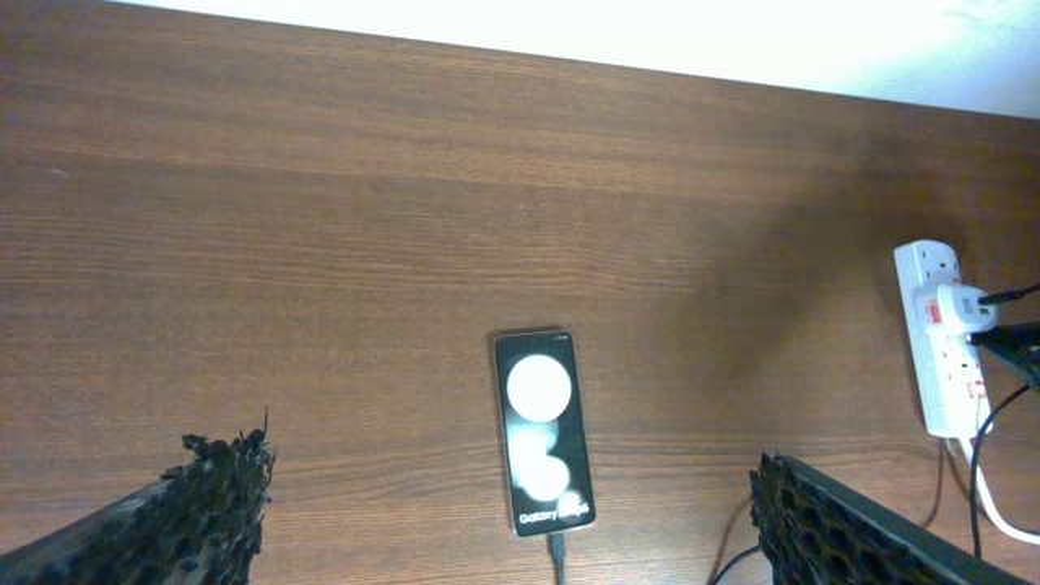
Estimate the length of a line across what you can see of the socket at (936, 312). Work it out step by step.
Physical size ~ 20.5 cm
Endpoints: (923, 241), (961, 436)
Size in the image = sqrt((961 - 923)**2 + (436 - 241)**2) = 199 px
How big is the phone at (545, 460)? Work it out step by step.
Physical size ~ 16.6 cm
Endpoints: (529, 332), (555, 530)
Size in the image = sqrt((555 - 529)**2 + (530 - 332)**2) = 200 px
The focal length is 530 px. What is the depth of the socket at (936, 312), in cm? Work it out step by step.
Depth = focal length * physical size / size in the image = 530 * 20.5 / 199 = 54.6 cm
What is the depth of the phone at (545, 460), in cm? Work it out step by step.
Depth = focal length * physical size / size in the image = 530 * 16.6 / 200 = 44.0 cm
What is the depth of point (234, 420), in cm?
40.5
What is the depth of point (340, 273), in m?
0.449
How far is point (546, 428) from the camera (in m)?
0.451
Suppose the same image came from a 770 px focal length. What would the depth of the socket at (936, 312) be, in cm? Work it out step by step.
Depth = focal length * physical size / size in the image = 770 * 20.5 / 199 = 79.3 cm
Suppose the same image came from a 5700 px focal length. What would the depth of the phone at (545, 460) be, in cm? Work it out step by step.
Depth = focal length * physical size / size in the image = 5700 * 16.6 / 200 = 473.1 cm
